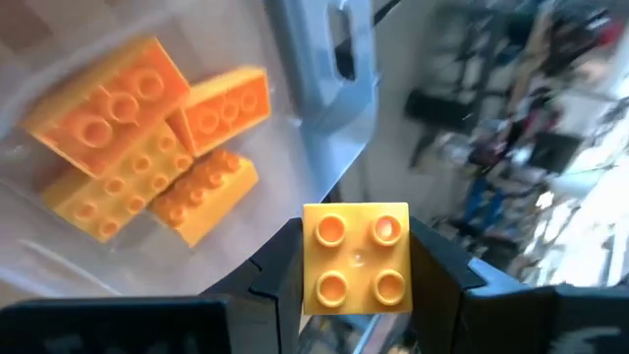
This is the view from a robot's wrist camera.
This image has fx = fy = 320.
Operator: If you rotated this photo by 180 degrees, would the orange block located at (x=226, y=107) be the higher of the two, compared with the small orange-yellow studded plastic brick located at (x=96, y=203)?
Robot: no
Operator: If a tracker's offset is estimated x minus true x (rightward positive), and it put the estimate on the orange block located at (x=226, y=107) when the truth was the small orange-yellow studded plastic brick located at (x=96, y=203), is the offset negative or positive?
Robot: positive
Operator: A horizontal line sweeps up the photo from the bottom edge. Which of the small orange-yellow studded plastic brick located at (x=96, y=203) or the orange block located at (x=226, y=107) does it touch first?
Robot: the small orange-yellow studded plastic brick
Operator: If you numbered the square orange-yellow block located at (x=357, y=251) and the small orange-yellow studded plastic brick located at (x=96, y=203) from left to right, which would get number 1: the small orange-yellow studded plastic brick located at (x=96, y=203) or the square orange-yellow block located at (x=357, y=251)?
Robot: the small orange-yellow studded plastic brick
